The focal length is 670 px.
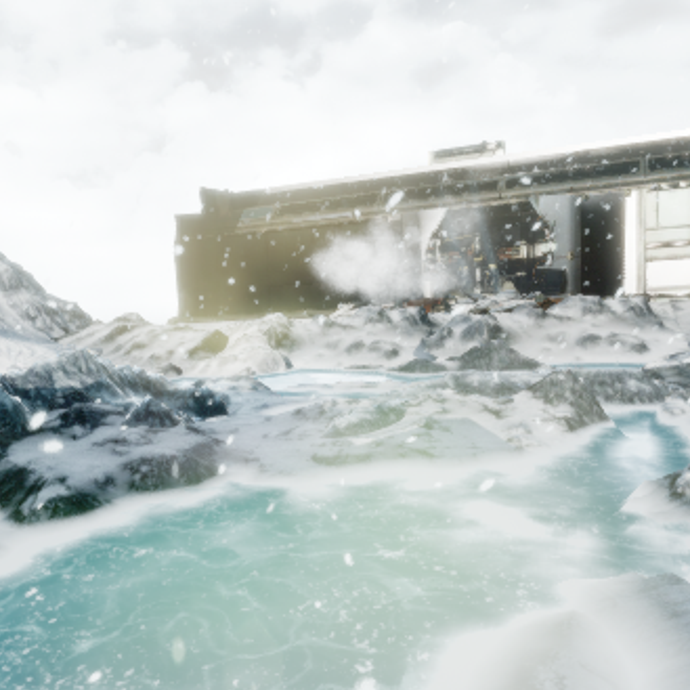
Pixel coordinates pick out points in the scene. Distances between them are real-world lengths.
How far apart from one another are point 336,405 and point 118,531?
12.7 ft

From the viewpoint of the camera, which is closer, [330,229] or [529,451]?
[529,451]

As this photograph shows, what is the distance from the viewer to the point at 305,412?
863 centimetres

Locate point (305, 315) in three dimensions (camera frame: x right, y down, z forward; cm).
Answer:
(-134, -88, 2097)

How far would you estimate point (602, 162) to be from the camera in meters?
19.7

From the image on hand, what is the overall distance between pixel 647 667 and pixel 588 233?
17164mm

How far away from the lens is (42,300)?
66.4 feet

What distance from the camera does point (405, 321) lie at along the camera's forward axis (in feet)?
54.8

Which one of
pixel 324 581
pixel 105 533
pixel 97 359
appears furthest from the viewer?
pixel 97 359

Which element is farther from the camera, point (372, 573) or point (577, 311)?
point (577, 311)

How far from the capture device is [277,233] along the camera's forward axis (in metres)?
21.8

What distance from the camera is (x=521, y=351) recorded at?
14814mm

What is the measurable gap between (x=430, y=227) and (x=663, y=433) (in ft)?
40.8

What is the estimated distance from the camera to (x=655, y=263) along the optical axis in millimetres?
18461

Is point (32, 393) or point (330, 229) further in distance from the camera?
point (330, 229)

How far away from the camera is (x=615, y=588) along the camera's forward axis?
392 centimetres

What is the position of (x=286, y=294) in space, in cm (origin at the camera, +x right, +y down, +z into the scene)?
(-202, -160, 2192)

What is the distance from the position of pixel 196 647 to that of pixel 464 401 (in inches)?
207

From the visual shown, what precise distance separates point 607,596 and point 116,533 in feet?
11.8

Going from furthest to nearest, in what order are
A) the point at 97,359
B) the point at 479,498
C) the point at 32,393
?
the point at 97,359, the point at 32,393, the point at 479,498

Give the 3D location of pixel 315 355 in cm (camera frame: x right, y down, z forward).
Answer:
(-76, 27, 1575)

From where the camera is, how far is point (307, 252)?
21540 mm

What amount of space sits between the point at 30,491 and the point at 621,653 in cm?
460
